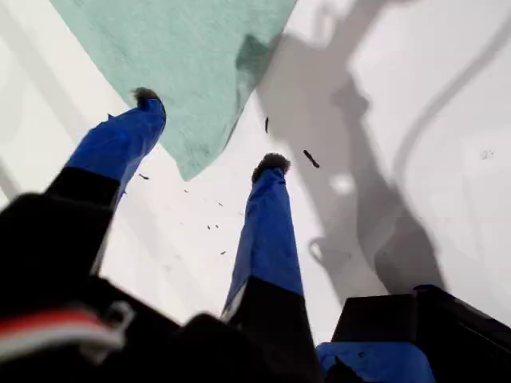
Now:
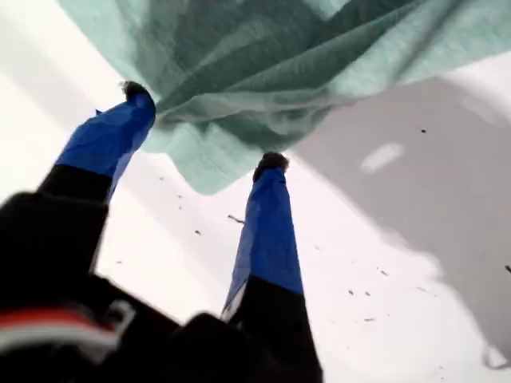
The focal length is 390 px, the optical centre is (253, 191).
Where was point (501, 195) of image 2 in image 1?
[272, 133]
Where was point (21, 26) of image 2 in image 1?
[50, 56]
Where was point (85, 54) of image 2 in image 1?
[77, 69]
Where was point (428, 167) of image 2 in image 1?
[236, 119]
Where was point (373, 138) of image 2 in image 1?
[209, 104]
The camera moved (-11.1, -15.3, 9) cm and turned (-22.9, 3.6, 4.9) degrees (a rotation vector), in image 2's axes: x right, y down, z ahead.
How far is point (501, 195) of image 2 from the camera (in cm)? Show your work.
Match in image 1: (272, 133)
Lens distortion: small
With the camera's turn undone = (272, 133) rotated by (22.9, -3.6, -4.9) degrees = (235, -47)
Parallax in x = 235 − 501 = -266 px
Pixels from centre = 235 − 253 = -18 px
Depth = (focal length × move right − pixels from centre × move ahead) / parallax = (390 × (-11.1) − (-18) × 9) / (-266) = (-4329 − (-162)) / (-266) = -4167 / (-266) = 15.7 cm
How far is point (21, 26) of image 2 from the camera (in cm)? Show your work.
Match in image 1: (50, 56)
Lens distortion: small
With the camera's turn undone = (50, 56) rotated by (22.9, -3.6, -4.9) degrees = (-65, -144)
Parallax in y = -144 − 26 = -170 px
Pixels from centre = -144 − 191 = -335 px
Depth = (focal length × move down − pixels from centre × move ahead) / parallax = (390 × (-15.3) − (-335) × 9) / (-170) = (-5967 − (-3015)) / (-170) = -2952 / (-170) = 17.4 cm
